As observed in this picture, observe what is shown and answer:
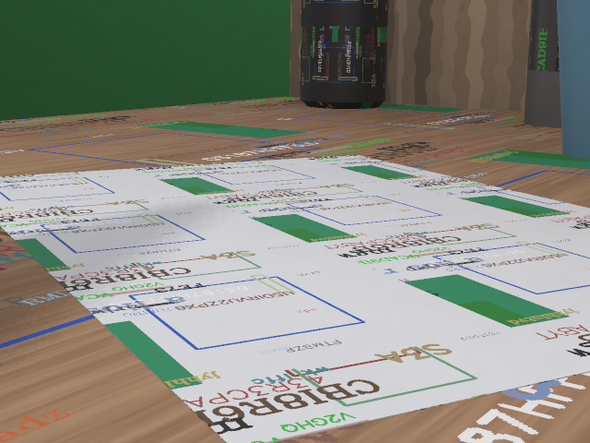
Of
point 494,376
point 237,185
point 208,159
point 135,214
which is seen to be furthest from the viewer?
point 208,159

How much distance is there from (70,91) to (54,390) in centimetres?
387.0

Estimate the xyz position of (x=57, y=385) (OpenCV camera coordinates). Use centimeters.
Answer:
(-4.5, 3.1, 17.2)

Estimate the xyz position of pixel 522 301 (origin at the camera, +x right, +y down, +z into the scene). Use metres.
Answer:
(0.057, 0.020, 0.229)

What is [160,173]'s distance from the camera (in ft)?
1.393

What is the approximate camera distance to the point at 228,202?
35.6 cm

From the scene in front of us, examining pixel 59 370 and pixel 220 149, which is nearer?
pixel 59 370

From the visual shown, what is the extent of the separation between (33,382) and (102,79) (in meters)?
3.791

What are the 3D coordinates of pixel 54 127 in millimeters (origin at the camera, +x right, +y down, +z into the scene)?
(-162, -63, 618)

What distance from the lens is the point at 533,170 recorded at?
453 mm

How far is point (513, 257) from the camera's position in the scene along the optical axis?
275 millimetres

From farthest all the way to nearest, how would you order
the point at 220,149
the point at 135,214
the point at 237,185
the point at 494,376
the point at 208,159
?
the point at 220,149, the point at 208,159, the point at 237,185, the point at 135,214, the point at 494,376

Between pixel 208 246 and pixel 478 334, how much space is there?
0.106 m

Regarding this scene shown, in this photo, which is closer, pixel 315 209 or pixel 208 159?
pixel 315 209

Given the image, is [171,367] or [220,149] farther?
[220,149]

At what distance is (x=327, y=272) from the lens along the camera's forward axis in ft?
0.834

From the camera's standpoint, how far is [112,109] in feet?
12.629

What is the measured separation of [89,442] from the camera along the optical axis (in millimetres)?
149

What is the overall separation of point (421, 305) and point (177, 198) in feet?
0.527

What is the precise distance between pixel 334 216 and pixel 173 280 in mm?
100

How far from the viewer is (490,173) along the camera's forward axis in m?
0.442

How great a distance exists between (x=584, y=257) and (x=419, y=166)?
7.52 inches

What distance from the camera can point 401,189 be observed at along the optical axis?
39.0cm
